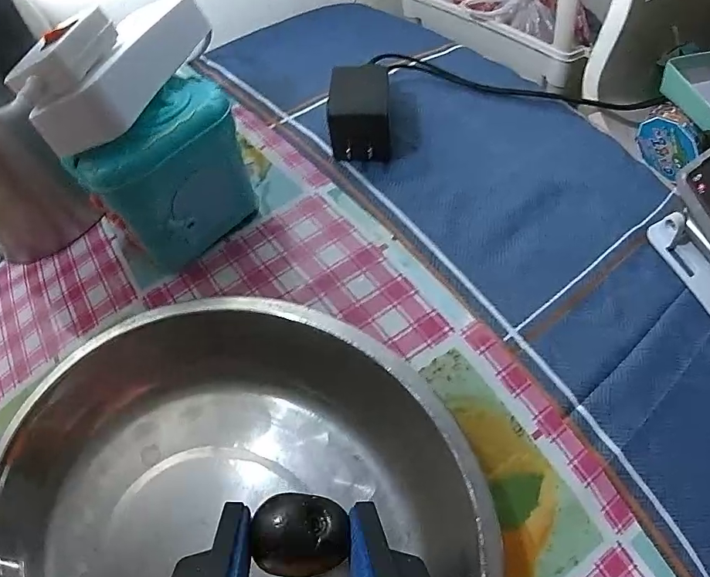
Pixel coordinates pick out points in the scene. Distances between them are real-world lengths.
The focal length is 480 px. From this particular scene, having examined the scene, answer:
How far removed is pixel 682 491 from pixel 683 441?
0.03 m

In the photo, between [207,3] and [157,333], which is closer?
[157,333]

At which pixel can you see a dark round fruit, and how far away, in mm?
[300, 533], 101 mm

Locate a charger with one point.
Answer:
(360, 113)

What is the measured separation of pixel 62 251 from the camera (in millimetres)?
290

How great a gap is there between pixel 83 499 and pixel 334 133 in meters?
0.25

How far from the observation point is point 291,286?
250mm

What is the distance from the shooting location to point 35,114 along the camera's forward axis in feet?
0.57

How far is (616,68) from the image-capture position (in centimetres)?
30.2

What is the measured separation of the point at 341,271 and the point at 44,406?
168mm

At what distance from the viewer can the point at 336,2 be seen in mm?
477

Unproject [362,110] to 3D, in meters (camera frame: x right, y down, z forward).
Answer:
(0.007, -0.108, 0.273)

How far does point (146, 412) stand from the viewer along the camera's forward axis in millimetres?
211

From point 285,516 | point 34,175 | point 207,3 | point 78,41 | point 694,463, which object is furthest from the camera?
point 207,3

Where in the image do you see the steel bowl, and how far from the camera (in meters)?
[111,421], 0.206 meters

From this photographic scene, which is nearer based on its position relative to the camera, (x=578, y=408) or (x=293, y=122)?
(x=578, y=408)

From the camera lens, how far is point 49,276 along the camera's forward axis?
0.905 ft

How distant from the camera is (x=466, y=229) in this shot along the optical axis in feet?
0.87

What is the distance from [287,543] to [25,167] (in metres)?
0.28

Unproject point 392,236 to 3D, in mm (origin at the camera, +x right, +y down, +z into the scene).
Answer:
(21, -29, 265)
